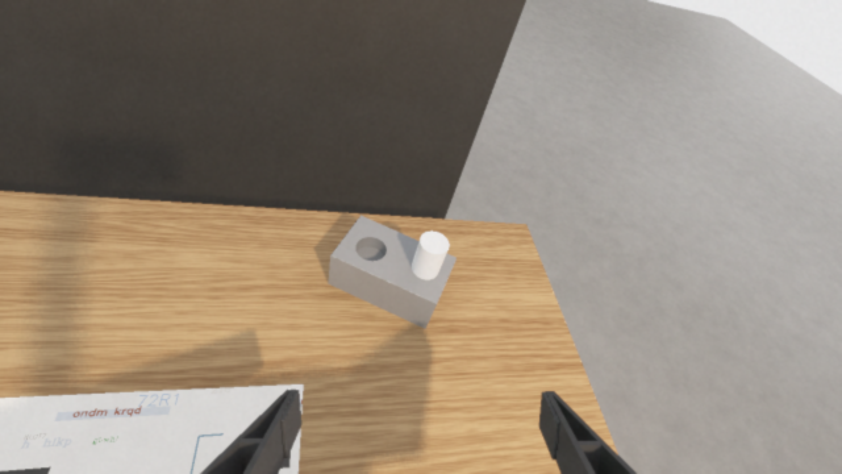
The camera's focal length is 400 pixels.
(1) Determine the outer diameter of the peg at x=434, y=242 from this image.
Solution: about 0.8 in
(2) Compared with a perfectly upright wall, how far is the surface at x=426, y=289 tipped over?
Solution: about 90 deg
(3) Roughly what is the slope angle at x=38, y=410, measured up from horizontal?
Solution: about 0 deg
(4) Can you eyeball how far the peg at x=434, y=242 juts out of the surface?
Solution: about 1.1 in
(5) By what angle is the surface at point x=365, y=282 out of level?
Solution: about 90 deg
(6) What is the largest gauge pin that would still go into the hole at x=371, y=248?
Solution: about 0.9 in
